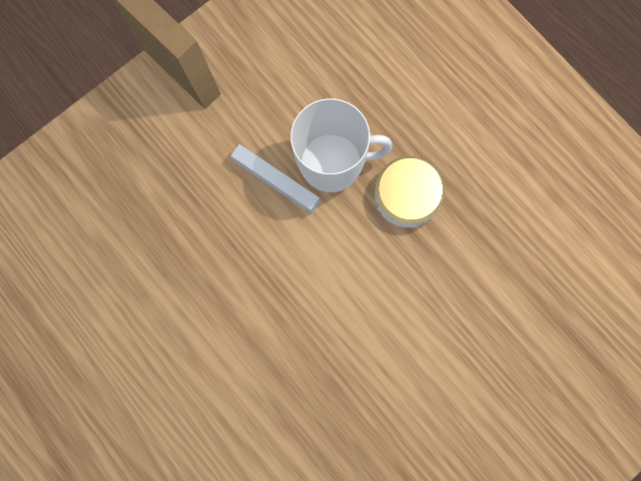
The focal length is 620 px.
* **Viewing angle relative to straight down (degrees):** 10
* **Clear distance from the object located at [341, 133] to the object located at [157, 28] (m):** 0.129
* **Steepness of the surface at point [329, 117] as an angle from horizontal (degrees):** 87
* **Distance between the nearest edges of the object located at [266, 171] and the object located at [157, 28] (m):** 0.075
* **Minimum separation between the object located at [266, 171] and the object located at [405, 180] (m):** 0.070
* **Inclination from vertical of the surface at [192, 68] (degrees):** 0
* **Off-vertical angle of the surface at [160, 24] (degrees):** 90
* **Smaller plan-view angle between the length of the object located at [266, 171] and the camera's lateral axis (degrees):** 35
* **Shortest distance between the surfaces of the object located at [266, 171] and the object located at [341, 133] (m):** 0.009
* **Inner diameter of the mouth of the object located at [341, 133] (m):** 0.086
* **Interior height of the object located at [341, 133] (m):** 0.102
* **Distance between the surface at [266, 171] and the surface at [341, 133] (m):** 0.108
